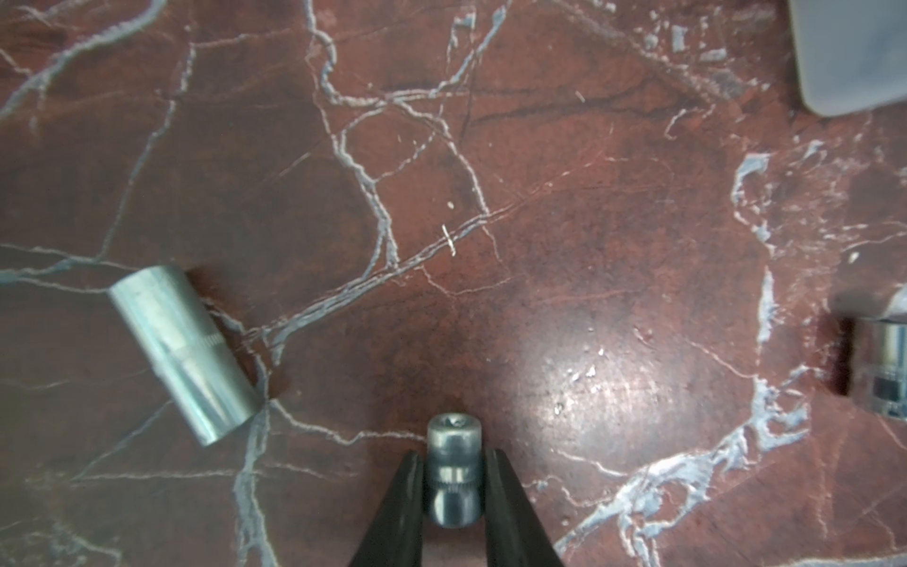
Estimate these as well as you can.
Taking the top-left corner as the origin, which would have the maximum y pixel coordinate, the larger socket located at (183, 353) or the small steel socket located at (452, 472)?
(A) the small steel socket (B) the larger socket
A
Is it true or false that the small steel socket located at (452, 472) lies on the side of the larger socket located at (183, 353) opposite the right?
(A) false (B) true
A
Starting above the small steel socket located at (452, 472), does the gripper need to move right in the image to reach the larger socket located at (183, 353)?
(A) no (B) yes
A
